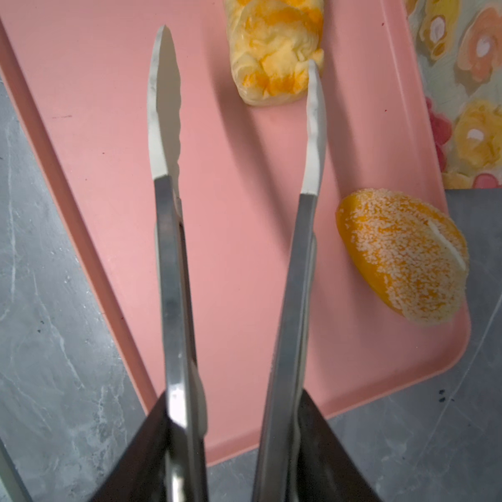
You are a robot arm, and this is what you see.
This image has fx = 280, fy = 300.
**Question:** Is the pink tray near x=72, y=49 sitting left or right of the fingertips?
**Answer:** left

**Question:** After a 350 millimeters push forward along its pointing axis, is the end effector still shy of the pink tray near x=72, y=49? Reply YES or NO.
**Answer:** NO

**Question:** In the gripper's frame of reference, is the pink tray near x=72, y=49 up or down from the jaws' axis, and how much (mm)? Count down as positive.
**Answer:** -112

